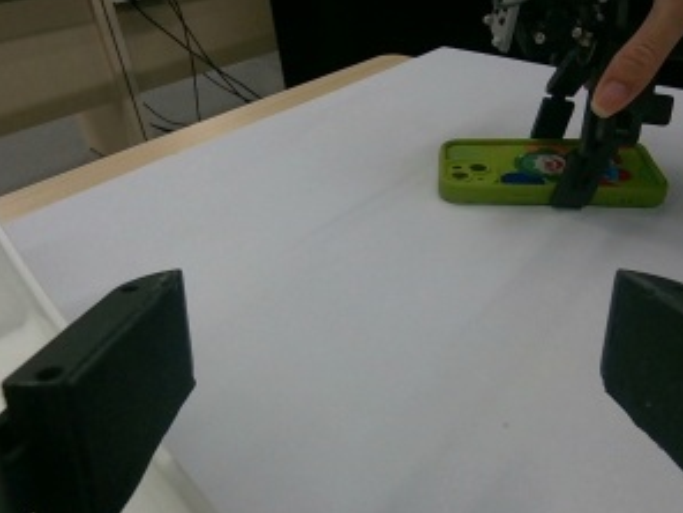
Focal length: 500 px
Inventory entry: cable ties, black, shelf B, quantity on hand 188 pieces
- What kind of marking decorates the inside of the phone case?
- A colourful cartoon-like picture
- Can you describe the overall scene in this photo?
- A white-topped table with a light wooden edge is seen between two dark gripper jaws. At the upper right, a black mechanical gripper with a person's finger on it is at a green phone case, and part of a white container shows at the left. Dark cables hang in the background beyond the table.
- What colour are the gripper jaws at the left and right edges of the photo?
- Black
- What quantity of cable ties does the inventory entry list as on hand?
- 188 pieces
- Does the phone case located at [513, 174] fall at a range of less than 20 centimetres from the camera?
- No.
